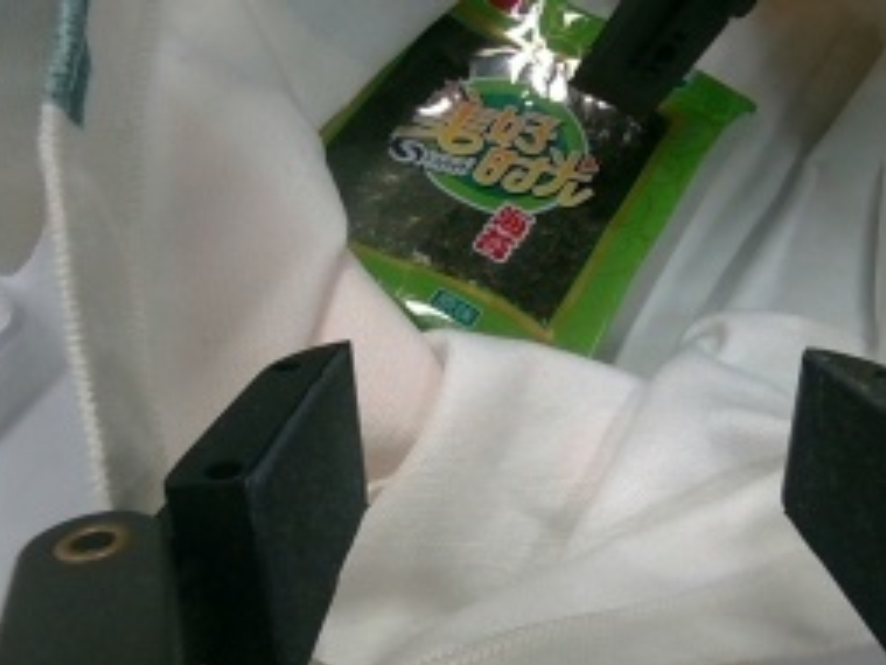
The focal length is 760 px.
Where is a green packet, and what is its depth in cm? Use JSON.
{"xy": [513, 187], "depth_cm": 21.5}
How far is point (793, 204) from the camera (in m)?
0.248
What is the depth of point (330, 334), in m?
0.154
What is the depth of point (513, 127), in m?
0.223
